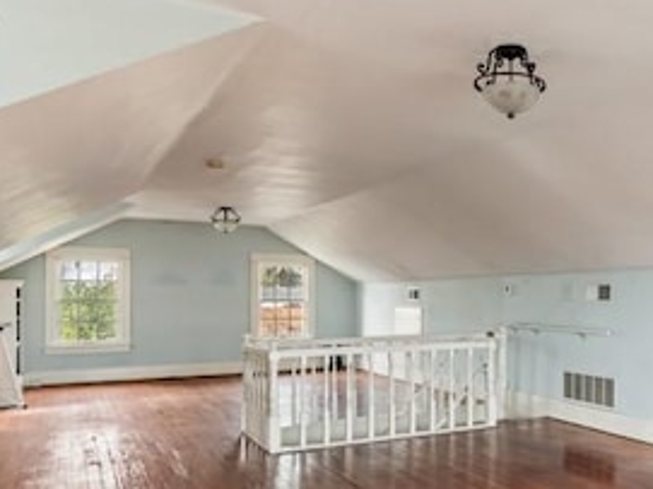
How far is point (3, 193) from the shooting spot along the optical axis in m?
4.25

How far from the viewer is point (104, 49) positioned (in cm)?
259

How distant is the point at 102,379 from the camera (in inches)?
397

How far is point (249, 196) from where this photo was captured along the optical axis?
7.64 metres

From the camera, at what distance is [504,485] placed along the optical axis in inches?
174

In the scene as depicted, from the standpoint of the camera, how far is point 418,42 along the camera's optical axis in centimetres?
294

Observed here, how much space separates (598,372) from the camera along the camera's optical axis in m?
6.14

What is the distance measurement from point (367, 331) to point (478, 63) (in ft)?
29.3

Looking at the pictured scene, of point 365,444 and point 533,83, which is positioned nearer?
point 533,83

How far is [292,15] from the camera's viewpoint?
2744 mm

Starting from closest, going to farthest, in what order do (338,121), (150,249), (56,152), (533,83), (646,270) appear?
(533,83)
(56,152)
(338,121)
(646,270)
(150,249)

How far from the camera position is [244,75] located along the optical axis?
11.7 ft

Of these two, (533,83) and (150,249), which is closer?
(533,83)

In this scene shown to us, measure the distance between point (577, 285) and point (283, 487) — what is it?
148 inches

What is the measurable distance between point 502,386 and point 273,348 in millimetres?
2678

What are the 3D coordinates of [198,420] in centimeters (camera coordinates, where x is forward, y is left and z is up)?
(715, 130, -192)

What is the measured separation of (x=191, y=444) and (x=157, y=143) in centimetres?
289

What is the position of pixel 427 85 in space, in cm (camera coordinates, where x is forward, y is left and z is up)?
(354, -58, 85)

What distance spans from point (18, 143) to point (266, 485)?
9.23 ft

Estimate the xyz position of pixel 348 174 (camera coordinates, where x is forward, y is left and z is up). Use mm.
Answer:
(6049, -255, 614)

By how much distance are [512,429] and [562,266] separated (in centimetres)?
179

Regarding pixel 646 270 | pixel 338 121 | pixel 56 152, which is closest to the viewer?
pixel 56 152

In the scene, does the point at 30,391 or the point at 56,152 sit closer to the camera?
the point at 56,152
